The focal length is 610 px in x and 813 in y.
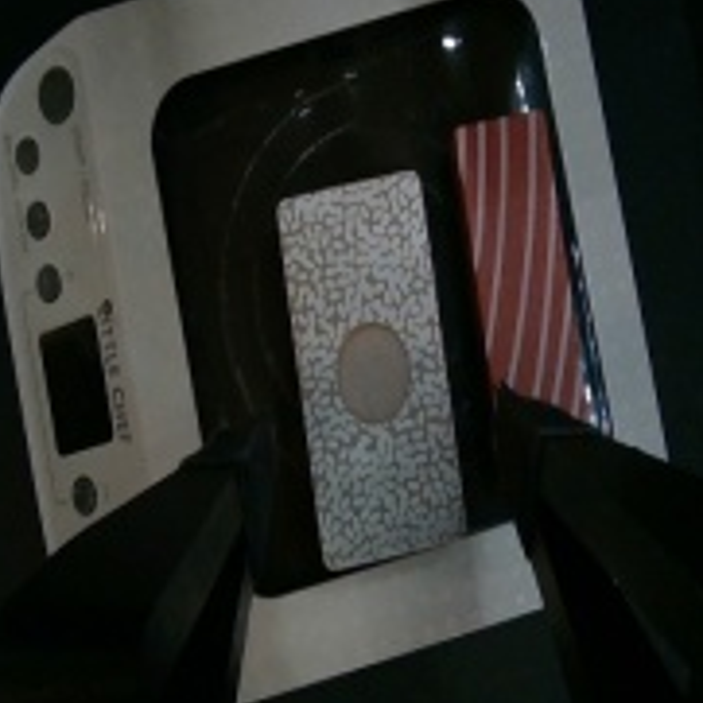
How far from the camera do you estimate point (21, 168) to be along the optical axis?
197mm

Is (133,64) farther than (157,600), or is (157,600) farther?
(133,64)

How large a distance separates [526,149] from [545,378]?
0.166 ft

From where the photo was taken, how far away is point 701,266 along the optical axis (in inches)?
8.04

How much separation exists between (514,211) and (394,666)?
116 millimetres

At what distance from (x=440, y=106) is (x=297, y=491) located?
0.335 feet

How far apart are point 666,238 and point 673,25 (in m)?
0.057

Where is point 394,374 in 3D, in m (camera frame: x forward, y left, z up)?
(0.166, -0.012, -0.005)

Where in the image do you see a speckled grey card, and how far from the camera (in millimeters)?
(374, 367), 166 millimeters

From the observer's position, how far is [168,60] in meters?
0.191

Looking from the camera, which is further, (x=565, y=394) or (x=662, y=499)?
(x=565, y=394)

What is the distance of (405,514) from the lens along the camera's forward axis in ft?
0.542

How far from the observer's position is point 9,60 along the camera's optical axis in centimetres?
20.6

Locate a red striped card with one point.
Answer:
[526, 269]

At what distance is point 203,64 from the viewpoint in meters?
0.191

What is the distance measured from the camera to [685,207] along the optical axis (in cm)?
20.5

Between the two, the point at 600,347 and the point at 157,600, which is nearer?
the point at 157,600

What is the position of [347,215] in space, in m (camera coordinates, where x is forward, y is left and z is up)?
(0.169, 0.001, 0.028)

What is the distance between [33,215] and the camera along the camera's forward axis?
19.6 cm
